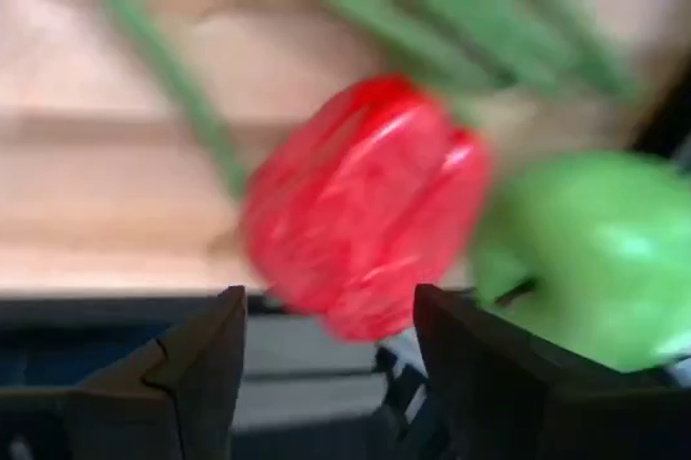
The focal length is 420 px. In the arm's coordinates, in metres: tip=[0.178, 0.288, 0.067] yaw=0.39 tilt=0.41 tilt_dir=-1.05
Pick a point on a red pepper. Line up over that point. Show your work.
Red pepper: pixel (364, 197)
Where the gripper would land: (327, 230)
Offset right in the image ≈ 0.010 m
Offset up in the image ≈ 0.009 m
Image right, in the arm's axes = (cos(yaw), sin(yaw)) = (cos(0.39), sin(0.39)) = (0.925, 0.380)
Image up, in the arm's axes = (-sin(yaw), cos(yaw)) = (-0.380, 0.925)
Move = offset right × image right + offset up × image up = 0.010 × (0.925, 0.380) + 0.009 × (-0.380, 0.925) = (0.006, 0.012) m
Goal = tip + move = (0.178, 0.288) + (0.006, 0.012) = (0.184, 0.300) m
Distance to move = √(0.006² + 0.012²) = 0.013 m
Lined up before moving (within 0.02 m)? 0.013 < 0.02, so yes
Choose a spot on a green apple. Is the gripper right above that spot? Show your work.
Green apple: pixel (584, 251)
Where the gripper would land: (327, 230)
Offset right in the image ≈ 0.084 m
Offset up in the image ≈ -0.010 m
Image right, in the arm's axes = (cos(yaw), sin(yaw)) = (cos(0.39), sin(0.39)) = (0.925, 0.380)
Image up, in the arm's axes = (-sin(yaw), cos(yaw)) = (-0.380, 0.925)
Move = offset right × image right + offset up × image up = 0.084 × (0.925, 0.380) + (-0.010) × (-0.380, 0.925) = (0.082, 0.023) m
Goal = tip + move = (0.178, 0.288) + (0.082, 0.023) = (0.260, 0.311) m
Distance to move = √(0.082² + 0.023²) = 0.085 m
Lined up (within 0.02 m)? 0.085 ≥ 0.02, so no
